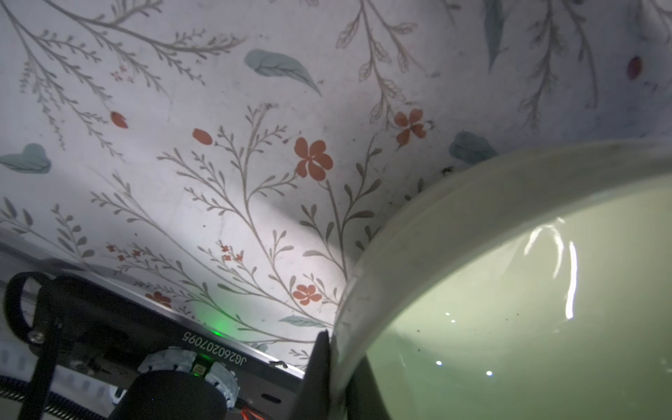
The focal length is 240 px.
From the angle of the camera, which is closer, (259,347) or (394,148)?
(394,148)

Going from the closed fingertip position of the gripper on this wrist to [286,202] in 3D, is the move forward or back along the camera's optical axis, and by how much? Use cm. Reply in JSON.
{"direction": "forward", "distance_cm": 2.6}

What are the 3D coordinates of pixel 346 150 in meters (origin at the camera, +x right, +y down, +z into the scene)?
(0.005, -0.026, 0.110)

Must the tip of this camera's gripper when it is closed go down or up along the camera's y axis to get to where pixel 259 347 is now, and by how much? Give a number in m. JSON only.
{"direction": "down", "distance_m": 0.037}

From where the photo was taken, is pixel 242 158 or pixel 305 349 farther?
pixel 305 349

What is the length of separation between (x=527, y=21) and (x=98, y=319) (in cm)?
26.7

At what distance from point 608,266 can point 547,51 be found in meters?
0.09

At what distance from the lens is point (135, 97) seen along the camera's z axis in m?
0.10

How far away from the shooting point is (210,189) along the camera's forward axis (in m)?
0.12

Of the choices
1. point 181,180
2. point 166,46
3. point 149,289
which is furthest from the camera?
point 149,289

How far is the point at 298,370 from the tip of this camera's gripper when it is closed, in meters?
0.10

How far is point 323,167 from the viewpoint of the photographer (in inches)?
4.45

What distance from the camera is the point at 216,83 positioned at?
9.9cm

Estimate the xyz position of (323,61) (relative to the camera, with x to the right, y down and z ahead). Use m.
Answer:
(-0.005, -0.056, 0.096)

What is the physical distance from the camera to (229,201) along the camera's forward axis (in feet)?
0.40

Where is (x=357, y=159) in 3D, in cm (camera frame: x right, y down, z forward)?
(1.0, -2.2, 11.1)

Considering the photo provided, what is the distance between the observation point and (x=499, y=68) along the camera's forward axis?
9.6 centimetres

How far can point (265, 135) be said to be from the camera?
108 millimetres

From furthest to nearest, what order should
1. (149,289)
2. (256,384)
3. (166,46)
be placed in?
(256,384)
(149,289)
(166,46)

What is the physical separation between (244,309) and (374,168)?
0.12 metres

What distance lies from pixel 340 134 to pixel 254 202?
0.05 metres

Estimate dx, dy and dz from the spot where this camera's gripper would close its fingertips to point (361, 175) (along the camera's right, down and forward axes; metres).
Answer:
(0.013, -0.067, 0.020)

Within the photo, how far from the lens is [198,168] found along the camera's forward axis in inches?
4.48

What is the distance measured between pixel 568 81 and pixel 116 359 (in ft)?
0.97

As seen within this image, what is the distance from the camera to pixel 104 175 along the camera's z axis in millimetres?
116

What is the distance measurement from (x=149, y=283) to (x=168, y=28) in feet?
0.42

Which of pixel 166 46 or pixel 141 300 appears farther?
pixel 141 300
